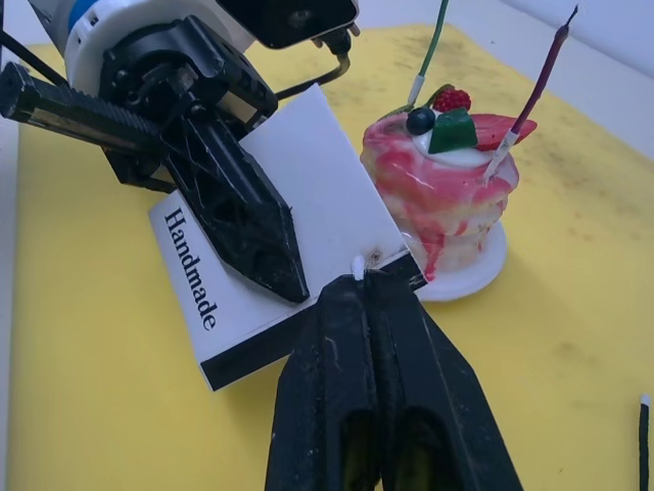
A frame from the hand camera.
[request] What's the depth of the cake at column 439, row 210 in this frame?
Options: 0.404 meters | 0.198 meters
[reply] 0.198 meters
[request] Answer this for the image: the matchbox at column 306, row 220 closer to the camera than the match at column 358, row 268?
Options: Yes | No
[reply] No
[request] Under 0.3 meters from the camera, the point at column 260, row 231?
Options: No | Yes
[reply] Yes
[request] More than 0.4 meters between the camera and the point at column 545, row 377?
Options: No | Yes
[reply] No
[request] So how far away from us is the point at column 648, row 257 in this picture?
Options: 0.142 meters | 0.276 meters
[reply] 0.276 meters
[request] If I'm looking through this camera, how far away is the point at column 289, row 269?
Options: 0.054 meters | 0.083 meters | 0.128 meters
[reply] 0.128 meters
[request] Who is nearer to the camera, the point at column 114, row 68 or the point at column 404, row 364?
Options: the point at column 404, row 364 | the point at column 114, row 68
[reply] the point at column 404, row 364
[request] Find the distance between the point at column 135, row 95 and the camera.
Options: 0.145 meters | 0.310 meters | 0.212 meters
[reply] 0.145 meters
